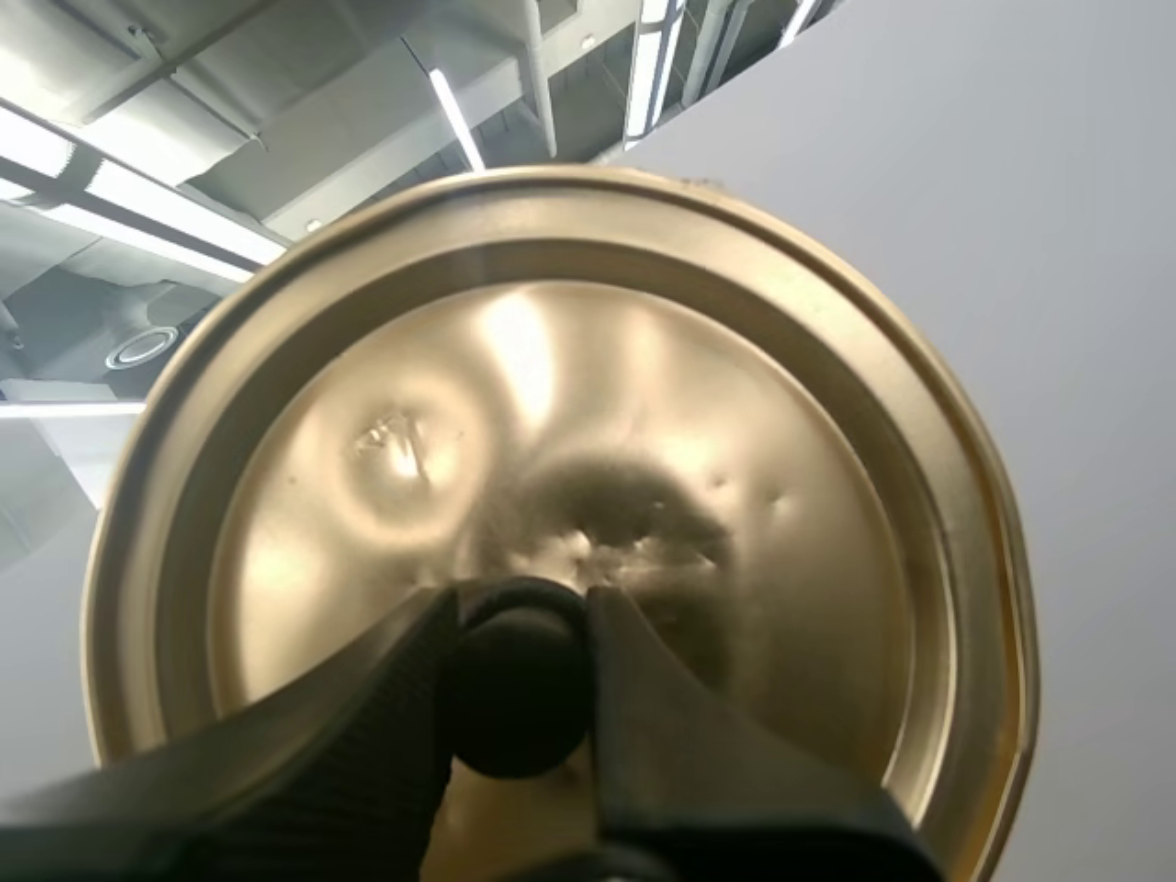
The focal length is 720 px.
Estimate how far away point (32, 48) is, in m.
1.573
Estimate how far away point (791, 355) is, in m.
0.139
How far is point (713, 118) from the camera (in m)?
0.455
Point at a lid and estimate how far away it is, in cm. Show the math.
Position in the image: (585, 375)
Opposite edges: (137, 433), (1024, 556)
Apparent span = √((1024 − 137)² + (556 − 433)²) = 895 px
Physical span ≈ 16.7 cm
Depth = focal length × physical span / apparent span = 720 × 16.7 / 895 = 13.4 cm
